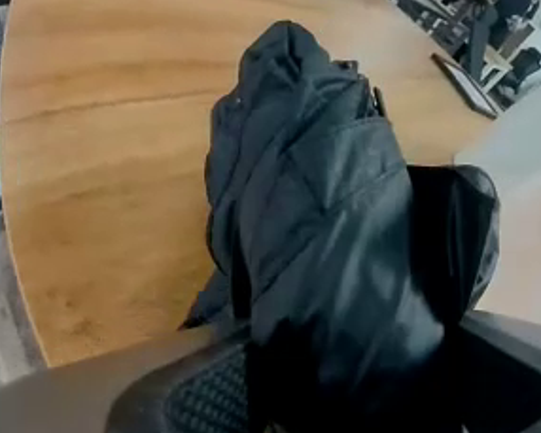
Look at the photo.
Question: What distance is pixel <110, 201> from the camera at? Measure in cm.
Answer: 16.7 cm

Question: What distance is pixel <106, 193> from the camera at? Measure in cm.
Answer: 16.8 cm

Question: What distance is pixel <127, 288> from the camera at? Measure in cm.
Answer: 15.1 cm

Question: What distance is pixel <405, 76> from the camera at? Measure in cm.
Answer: 42.7 cm

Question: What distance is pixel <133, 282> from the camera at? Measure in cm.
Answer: 15.3 cm

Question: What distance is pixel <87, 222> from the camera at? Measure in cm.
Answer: 15.7 cm

